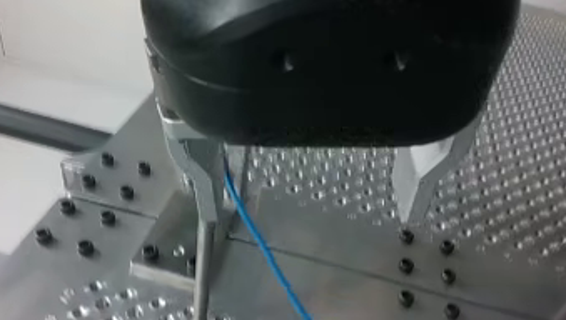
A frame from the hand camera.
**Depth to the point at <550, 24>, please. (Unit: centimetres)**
84.1 cm

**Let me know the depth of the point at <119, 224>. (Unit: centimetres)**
35.6 cm

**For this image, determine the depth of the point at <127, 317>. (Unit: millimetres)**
300 mm

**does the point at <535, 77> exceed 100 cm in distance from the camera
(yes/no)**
no

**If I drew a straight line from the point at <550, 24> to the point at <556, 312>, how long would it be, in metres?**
0.631 m

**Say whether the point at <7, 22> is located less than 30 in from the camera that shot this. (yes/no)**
no

